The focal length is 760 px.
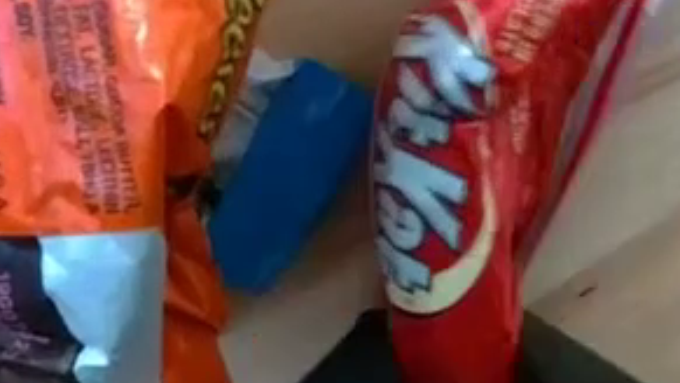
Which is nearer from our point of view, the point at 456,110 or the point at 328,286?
the point at 456,110

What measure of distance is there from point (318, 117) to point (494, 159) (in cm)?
2.9

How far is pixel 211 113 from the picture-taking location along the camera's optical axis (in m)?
0.068

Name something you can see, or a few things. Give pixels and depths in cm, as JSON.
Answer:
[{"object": "red candy", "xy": [491, 227], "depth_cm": 7.8}]

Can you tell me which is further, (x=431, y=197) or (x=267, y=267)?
(x=267, y=267)

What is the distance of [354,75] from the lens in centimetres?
10.2

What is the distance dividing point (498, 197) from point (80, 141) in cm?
4.1

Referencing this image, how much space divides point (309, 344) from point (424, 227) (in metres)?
0.040

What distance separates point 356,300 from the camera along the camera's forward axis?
0.110 m

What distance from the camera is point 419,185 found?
0.257 feet

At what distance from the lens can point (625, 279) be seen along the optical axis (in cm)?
10.7

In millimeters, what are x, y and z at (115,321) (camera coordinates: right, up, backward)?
(-21, -12, -71)

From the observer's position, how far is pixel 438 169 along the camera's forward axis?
7.7cm

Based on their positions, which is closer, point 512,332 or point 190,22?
point 190,22

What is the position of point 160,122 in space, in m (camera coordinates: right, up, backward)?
(-0.015, 0.006, -0.064)

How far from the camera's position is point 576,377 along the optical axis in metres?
0.080

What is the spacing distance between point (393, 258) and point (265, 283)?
0.028 m

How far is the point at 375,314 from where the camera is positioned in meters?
0.104
